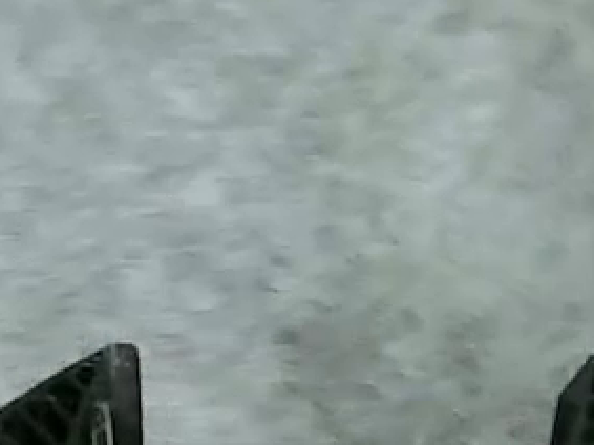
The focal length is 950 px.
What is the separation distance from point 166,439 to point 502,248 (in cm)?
7.3

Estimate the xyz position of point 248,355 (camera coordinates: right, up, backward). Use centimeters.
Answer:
(-0.9, -2.5, -18.2)

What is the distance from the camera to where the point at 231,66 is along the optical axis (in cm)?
17.1

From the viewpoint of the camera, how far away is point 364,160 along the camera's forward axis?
0.18 metres

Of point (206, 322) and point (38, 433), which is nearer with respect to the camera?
point (38, 433)

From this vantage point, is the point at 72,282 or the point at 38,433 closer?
the point at 38,433

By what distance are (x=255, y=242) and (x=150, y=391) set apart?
35 millimetres

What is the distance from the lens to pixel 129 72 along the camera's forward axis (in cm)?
16.9

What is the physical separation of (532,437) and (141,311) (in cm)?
7.8

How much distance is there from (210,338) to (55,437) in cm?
7.2

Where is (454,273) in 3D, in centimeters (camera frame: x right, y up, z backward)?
(2.9, -1.0, -18.2)

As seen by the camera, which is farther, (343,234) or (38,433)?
(343,234)

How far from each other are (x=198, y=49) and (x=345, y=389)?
2.75 inches

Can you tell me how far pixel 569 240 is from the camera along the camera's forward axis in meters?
0.18

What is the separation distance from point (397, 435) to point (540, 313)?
0.04 metres

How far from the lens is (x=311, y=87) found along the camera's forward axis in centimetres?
17.3

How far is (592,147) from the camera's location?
18.0 centimetres

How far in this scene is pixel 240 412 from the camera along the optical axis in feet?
0.60

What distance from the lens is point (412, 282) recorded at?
0.18m

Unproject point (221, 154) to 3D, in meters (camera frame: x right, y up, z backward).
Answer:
(-0.014, 0.012, -0.174)

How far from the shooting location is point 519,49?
0.18 meters
